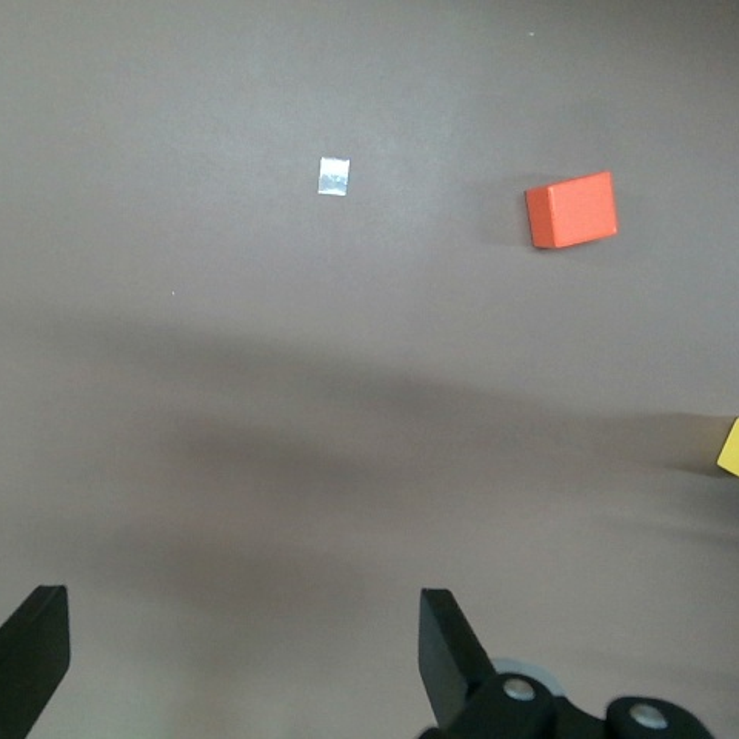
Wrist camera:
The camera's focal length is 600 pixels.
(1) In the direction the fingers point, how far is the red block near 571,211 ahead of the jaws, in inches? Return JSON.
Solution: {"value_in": 12.3}
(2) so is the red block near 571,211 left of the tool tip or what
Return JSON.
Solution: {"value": false}
